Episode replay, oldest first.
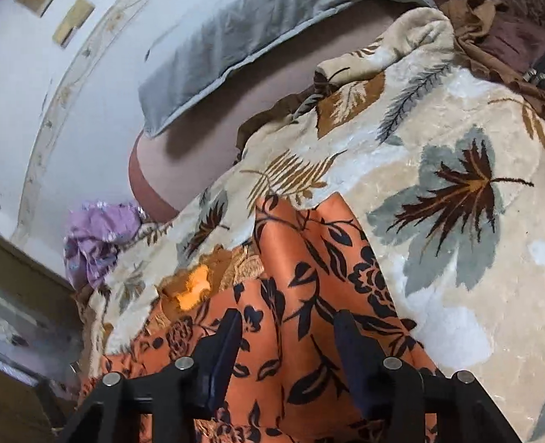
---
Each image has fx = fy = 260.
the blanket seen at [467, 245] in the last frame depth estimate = 14.6 cm
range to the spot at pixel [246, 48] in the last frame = 35.4 cm
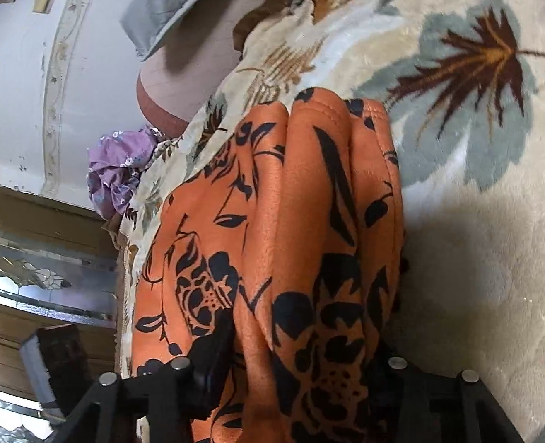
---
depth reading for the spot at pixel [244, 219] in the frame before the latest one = 36.0 cm
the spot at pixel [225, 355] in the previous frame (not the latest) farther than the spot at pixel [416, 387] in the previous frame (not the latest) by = 2.9 cm
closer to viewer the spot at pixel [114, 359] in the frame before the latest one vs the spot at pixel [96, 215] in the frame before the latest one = The spot at pixel [114, 359] in the frame before the latest one
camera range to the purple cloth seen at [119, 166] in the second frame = 58.9 cm
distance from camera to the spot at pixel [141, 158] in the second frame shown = 59.5 cm
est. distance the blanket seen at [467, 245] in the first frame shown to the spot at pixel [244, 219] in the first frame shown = 28.1 cm
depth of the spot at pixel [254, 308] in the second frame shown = 7.8 cm
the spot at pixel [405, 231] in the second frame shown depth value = 11.3 cm
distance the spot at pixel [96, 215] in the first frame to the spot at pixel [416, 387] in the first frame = 73.5 cm
